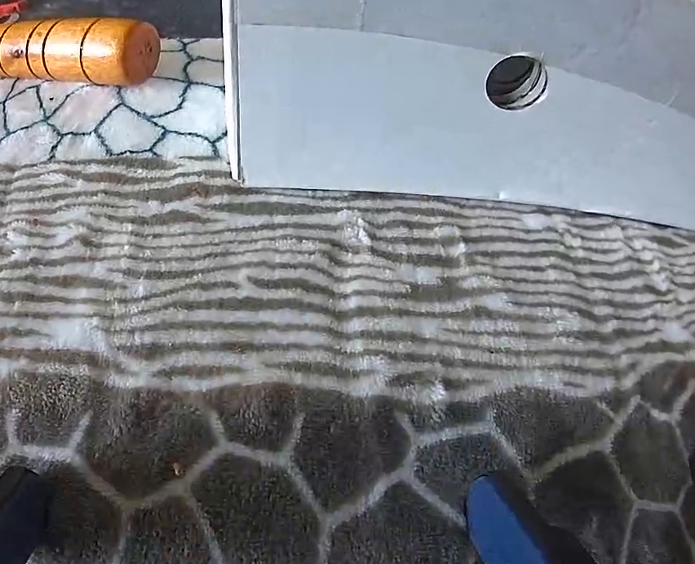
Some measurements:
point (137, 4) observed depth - 9.6 inches
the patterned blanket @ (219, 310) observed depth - 5.1 inches
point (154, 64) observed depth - 7.3 inches
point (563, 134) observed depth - 6.0 inches
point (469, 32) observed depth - 4.8 inches
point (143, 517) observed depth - 3.8 inches
